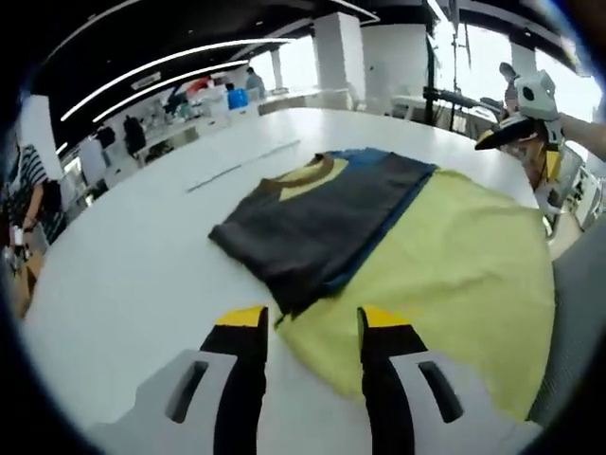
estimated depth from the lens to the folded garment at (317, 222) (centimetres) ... 22.0
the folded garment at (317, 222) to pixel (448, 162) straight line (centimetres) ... 32.3
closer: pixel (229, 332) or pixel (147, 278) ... pixel (229, 332)
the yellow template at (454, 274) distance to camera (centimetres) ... 14.9
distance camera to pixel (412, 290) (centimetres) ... 14.7
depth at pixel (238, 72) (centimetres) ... 464.4
